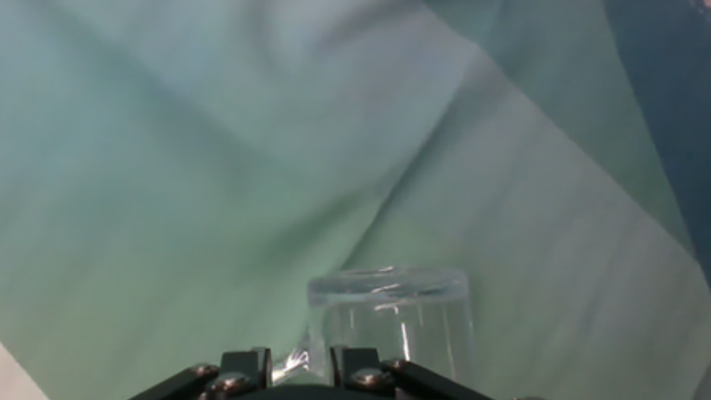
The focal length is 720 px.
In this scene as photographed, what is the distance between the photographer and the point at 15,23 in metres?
0.303

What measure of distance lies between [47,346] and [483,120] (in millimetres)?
234

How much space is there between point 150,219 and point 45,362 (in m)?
0.076

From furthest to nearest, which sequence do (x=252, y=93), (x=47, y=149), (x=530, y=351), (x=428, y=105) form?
1. (x=530, y=351)
2. (x=428, y=105)
3. (x=252, y=93)
4. (x=47, y=149)

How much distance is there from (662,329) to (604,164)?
9.6 cm

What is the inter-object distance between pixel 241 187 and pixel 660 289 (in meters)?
0.236

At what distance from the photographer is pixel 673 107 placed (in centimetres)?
40.4

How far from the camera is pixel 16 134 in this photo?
1.002 feet

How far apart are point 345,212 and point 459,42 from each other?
0.343 ft

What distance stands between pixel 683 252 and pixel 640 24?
4.99 inches

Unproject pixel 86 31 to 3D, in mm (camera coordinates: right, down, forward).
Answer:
(-119, -75, 311)

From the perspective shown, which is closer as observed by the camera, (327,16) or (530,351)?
(327,16)

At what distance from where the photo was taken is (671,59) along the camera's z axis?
0.402 meters

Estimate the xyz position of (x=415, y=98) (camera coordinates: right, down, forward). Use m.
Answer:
(0.030, -0.051, 0.359)

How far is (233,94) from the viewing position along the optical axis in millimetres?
332

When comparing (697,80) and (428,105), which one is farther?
(697,80)

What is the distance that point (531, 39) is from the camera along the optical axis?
37.6cm

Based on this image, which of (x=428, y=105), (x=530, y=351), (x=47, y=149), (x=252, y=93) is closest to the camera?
(x=47, y=149)

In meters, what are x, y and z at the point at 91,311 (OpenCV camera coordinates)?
(-0.118, 0.050, 0.319)

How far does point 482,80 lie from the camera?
0.369 metres

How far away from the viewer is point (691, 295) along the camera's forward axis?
41.3 cm

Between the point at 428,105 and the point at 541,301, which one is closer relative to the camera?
the point at 428,105

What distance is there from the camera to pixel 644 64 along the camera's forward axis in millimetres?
397
